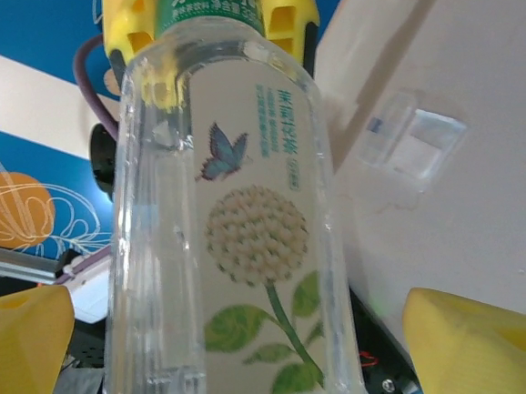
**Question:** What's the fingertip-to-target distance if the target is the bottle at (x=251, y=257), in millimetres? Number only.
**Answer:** 26

